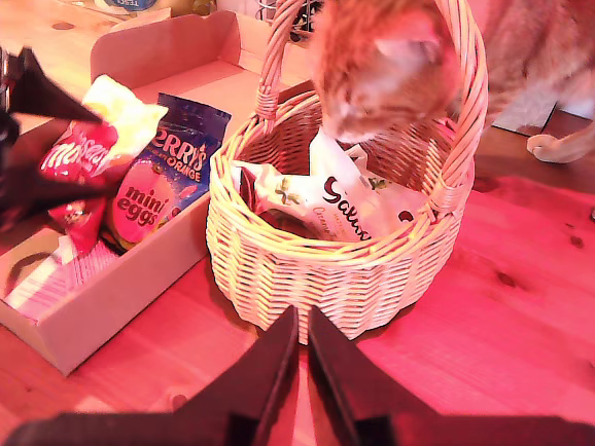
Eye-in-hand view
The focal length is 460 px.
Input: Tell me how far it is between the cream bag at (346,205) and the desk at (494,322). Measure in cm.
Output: About 17.5 cm
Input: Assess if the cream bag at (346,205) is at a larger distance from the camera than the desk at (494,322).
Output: No
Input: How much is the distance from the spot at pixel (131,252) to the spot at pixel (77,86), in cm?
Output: About 37.6 cm
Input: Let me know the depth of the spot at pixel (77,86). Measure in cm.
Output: About 61.3 cm
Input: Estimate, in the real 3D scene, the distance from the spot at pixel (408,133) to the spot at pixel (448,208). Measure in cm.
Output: About 13.9 cm
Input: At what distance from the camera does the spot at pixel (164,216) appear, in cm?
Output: About 40.3 cm
